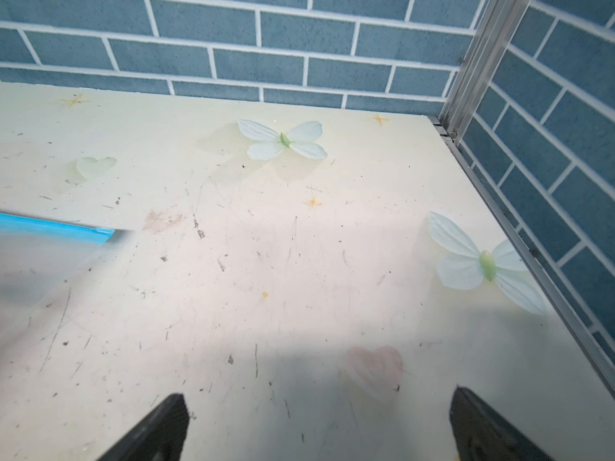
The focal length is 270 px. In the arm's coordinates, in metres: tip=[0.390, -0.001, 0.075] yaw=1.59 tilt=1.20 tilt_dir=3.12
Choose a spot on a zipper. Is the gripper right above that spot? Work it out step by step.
Zipper: at (20, 223)
Going straight down, the gripper lands at: (302, 439)
Gap right in the picture ≈ -0.218 m
Gap up in the picture ≈ 0.129 m
Picture right, in the arm's axes = (cos(yaw), sin(yaw)) = (cos(1.59), sin(1.59)) = (-0.019, 1.000)
Picture up, in the arm's axes = (-sin(yaw), cos(yaw)) = (-1.000, -0.019)
Move = gap right * picture right + gap up * picture up = -0.218 * (-0.019, 1.000) + 0.129 * (-1.000, -0.019) = (-0.125, -0.220) m
Goal = tip + move = (0.390, -0.001) + (-0.125, -0.220) = (0.265, -0.221) m
Length of the move = sqrt((-0.125)^2 + (-0.220)^2) = 0.253 m
Lined up (within 0.02 m)? 0.253 >= 0.02, so no
